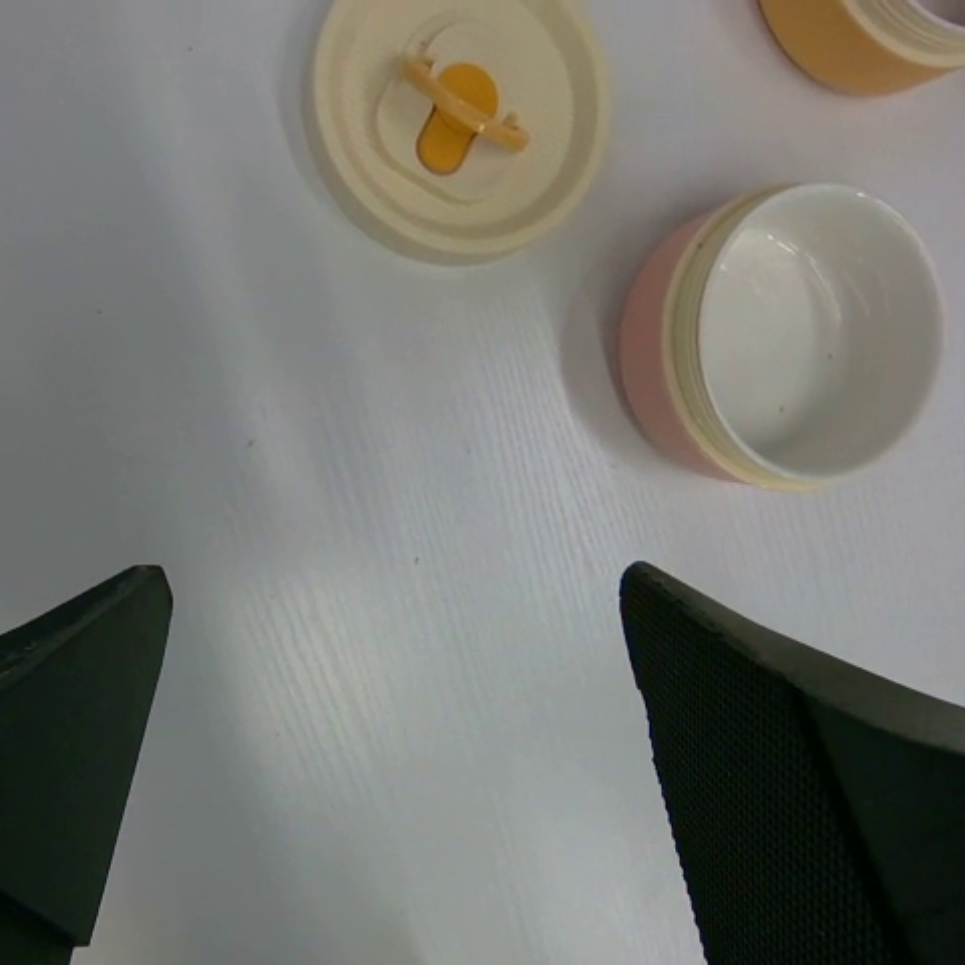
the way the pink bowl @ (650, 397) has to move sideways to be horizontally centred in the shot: left.
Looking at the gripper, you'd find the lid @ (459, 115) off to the right in this shot.
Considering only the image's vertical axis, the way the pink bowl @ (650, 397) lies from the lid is down.
